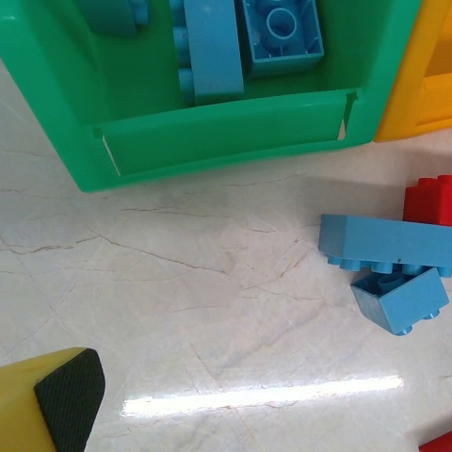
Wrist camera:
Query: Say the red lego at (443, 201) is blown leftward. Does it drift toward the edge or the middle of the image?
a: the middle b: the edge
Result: a
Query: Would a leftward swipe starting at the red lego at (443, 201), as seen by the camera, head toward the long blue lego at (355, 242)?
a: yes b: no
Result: a
